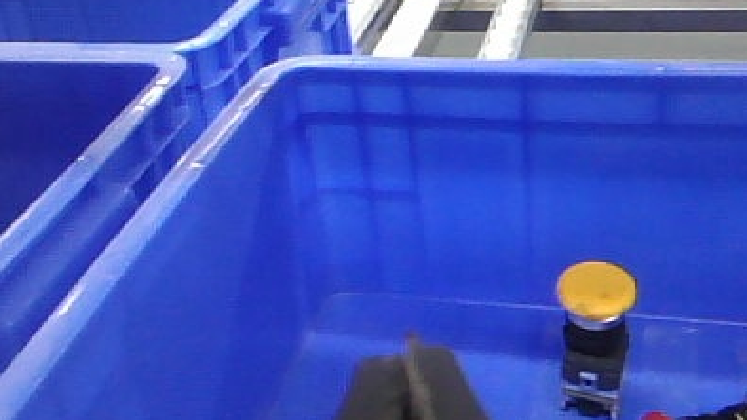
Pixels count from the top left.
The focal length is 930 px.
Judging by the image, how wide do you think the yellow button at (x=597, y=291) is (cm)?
3.7 cm.
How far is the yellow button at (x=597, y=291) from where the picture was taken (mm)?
457 mm.
